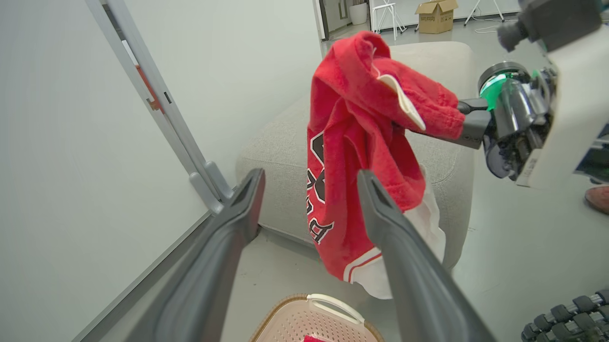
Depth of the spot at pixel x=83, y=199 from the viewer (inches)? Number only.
21.7
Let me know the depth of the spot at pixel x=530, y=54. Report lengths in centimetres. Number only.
162.4
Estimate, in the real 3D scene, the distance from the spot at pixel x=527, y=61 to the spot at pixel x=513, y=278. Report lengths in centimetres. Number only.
172.7
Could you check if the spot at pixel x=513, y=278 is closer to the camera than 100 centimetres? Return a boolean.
true
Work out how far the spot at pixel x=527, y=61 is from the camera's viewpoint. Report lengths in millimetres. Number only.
1518
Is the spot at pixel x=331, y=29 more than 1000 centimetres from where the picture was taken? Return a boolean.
false
